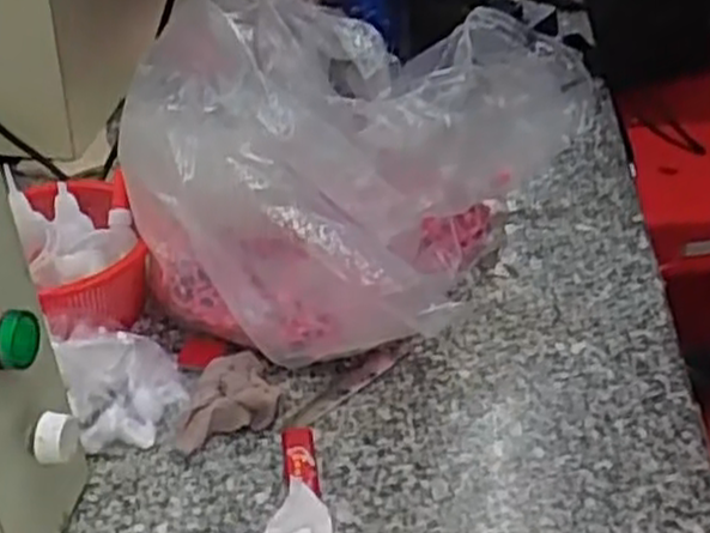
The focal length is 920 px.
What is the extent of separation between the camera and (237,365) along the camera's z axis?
0.598m

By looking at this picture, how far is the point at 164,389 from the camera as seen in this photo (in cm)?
57.9

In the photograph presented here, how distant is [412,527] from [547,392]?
0.456 ft

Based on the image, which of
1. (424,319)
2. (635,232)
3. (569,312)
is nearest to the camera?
(424,319)

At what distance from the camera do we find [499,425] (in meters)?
0.567

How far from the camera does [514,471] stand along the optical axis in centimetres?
53.4

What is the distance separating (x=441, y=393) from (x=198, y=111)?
0.233 metres

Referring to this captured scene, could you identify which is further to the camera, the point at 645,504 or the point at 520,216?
the point at 520,216

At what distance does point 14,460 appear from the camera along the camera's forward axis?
0.455m

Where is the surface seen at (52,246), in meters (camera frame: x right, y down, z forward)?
(-0.191, -0.013, 0.574)

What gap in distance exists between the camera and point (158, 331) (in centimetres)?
66.4

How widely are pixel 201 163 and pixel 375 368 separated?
0.176 meters

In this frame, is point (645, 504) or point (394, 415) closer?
point (645, 504)

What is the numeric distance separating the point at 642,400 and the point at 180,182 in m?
0.314

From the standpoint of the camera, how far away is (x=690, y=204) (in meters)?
1.373

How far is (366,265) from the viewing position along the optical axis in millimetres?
498

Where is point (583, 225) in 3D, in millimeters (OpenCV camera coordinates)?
(182, -33, 745)

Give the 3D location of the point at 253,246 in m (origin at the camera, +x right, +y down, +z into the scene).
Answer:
(-0.068, -0.014, 0.611)

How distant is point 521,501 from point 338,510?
4.01 inches

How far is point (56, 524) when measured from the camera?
0.496m

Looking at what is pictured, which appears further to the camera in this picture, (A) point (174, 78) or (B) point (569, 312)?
(B) point (569, 312)

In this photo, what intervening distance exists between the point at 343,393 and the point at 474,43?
0.266 meters

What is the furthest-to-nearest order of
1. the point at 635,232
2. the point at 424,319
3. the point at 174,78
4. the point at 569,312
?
the point at 635,232, the point at 569,312, the point at 174,78, the point at 424,319
